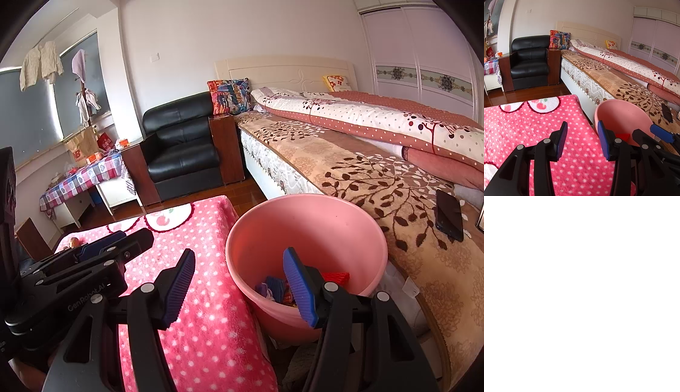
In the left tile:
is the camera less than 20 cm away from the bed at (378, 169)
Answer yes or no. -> No
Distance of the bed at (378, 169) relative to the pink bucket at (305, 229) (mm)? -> It's about 247 mm.
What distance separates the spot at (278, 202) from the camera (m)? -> About 0.32 m.
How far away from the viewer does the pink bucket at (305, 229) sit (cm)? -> Estimated at 33 cm.
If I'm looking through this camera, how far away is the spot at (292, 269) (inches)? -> 4 in.
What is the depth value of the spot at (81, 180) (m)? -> About 1.18 m from the camera.
